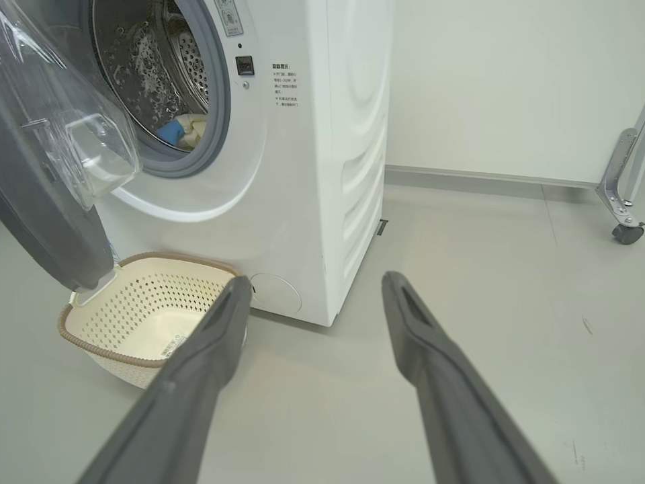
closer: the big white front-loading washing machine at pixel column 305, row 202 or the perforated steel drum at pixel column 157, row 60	The big white front-loading washing machine
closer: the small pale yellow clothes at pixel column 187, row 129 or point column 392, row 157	The small pale yellow clothes at pixel column 187, row 129
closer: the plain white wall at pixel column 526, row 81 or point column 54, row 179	Point column 54, row 179
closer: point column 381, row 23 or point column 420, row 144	Point column 381, row 23
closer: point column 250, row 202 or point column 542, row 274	Point column 250, row 202
